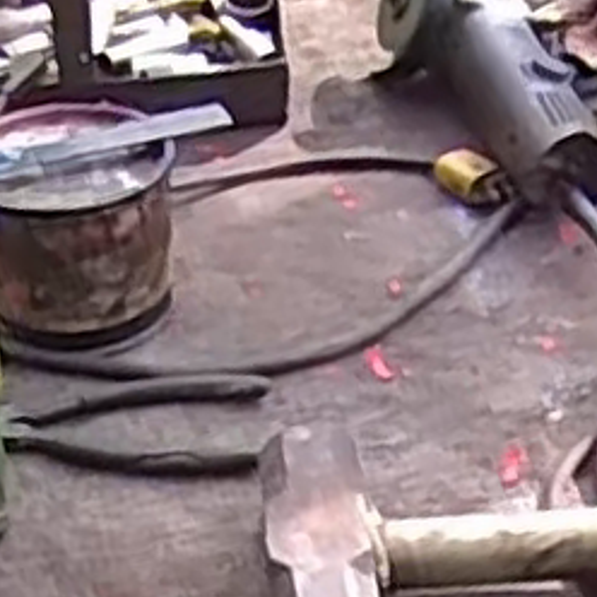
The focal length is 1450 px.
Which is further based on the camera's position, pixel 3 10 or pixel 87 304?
pixel 3 10

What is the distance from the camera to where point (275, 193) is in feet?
3.220

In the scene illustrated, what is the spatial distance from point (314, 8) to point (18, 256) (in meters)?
0.481

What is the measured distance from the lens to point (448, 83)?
3.357ft

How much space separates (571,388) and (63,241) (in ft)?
0.944

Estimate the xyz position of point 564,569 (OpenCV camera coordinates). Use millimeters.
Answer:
(121, 123, 665)

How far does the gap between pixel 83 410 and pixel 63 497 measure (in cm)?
6.6

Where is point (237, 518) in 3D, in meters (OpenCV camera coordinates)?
(-0.031, 0.112, 0.731)

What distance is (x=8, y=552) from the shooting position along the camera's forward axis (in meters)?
0.713

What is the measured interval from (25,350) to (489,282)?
0.282 m

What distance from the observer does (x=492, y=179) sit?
3.118ft

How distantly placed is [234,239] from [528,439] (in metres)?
0.260

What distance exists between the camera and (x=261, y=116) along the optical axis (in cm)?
102.0

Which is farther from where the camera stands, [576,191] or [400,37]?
[400,37]

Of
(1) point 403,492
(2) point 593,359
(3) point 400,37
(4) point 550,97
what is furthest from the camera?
(3) point 400,37

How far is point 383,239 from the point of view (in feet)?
3.066

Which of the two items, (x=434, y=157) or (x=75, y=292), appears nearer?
(x=75, y=292)

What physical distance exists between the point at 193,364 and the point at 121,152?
128mm

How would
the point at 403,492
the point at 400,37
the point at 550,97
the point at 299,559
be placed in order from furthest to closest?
the point at 400,37, the point at 550,97, the point at 403,492, the point at 299,559

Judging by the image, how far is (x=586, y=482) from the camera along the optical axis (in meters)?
0.750

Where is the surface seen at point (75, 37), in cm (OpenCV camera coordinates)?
(-17.3, -20.3, 113.0)

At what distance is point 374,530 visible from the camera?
2.164 feet

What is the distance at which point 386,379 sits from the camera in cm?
81.9
